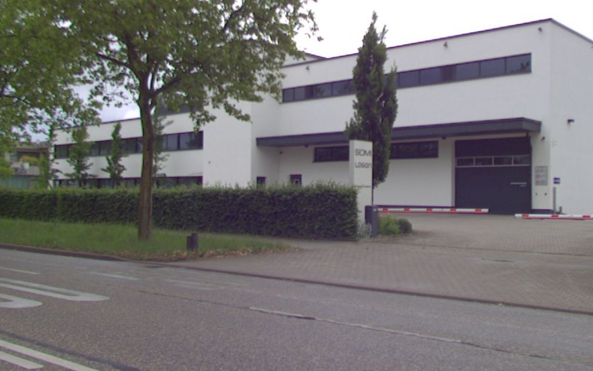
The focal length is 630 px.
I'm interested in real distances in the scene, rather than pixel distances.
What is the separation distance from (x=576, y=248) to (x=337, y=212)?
7015mm

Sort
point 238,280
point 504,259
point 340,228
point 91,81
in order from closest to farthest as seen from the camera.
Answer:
point 238,280 < point 504,259 < point 340,228 < point 91,81

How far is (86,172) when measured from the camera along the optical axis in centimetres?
5707

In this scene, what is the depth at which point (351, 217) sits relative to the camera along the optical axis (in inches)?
769

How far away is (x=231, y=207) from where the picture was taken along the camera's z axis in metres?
23.1

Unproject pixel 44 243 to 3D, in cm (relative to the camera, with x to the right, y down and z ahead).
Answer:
(-794, 178, 2034)

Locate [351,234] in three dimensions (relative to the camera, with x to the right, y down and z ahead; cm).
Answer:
(171, 147, 1949)

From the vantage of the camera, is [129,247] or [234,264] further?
[129,247]

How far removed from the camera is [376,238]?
65.4ft

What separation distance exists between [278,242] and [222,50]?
663 cm

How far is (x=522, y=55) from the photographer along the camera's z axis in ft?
99.7

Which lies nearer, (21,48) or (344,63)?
(21,48)

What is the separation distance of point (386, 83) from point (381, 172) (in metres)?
3.20

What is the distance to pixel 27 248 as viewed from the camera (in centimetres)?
2050

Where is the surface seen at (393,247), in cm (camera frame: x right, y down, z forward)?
(279, 173, 1807)

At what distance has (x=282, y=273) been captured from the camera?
1353cm

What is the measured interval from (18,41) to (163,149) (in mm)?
29614

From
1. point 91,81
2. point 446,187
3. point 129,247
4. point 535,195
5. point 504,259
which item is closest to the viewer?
point 504,259

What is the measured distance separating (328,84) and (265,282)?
28.0 m

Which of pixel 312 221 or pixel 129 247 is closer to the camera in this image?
pixel 129 247

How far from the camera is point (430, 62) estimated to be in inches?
1336

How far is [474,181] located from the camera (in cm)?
3256

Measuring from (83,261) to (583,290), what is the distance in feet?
41.0
